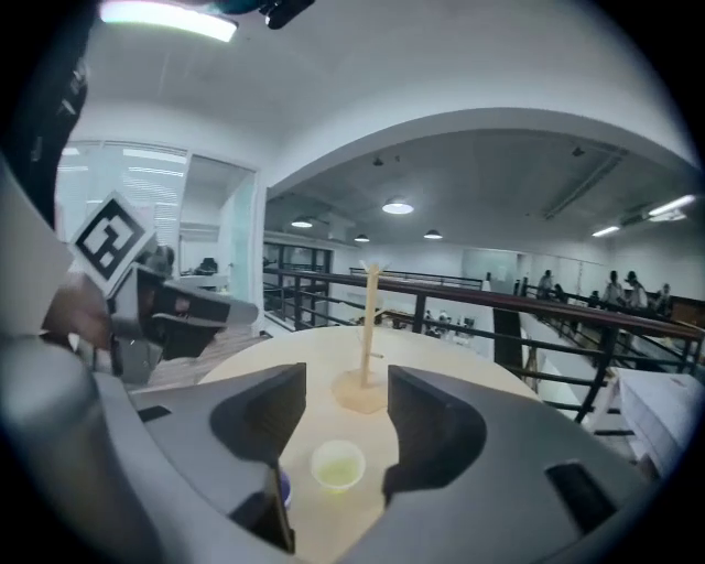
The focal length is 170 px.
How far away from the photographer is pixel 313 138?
146.4 centimetres

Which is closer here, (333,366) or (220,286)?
(333,366)

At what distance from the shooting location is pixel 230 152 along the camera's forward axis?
1.515 m

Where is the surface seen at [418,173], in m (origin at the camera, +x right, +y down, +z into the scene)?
(1.567, -2.524, 3.219)

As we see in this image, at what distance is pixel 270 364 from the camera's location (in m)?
0.482

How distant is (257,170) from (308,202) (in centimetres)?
332.9

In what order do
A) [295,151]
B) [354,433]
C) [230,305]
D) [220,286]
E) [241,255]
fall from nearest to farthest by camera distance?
[230,305], [354,433], [295,151], [241,255], [220,286]

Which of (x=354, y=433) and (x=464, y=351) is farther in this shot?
(x=464, y=351)

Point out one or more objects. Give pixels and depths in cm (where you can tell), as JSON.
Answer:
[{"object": "blue cup", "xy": [285, 485]}, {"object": "mug tree", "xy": [369, 321], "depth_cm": 36.9}, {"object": "yellow cup", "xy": [337, 466]}]

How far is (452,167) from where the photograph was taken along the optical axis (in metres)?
2.802

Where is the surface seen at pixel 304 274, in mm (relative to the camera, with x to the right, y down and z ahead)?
(-467, -98, 1705)

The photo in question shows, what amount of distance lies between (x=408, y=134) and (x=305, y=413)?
169.1cm

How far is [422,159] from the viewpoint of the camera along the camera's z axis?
2712 mm

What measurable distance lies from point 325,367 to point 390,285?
2.466 feet

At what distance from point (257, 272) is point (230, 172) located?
1478mm

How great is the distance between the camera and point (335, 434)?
0.262 meters

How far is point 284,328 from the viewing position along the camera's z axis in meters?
2.178

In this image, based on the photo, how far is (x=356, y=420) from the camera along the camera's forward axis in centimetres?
30.0
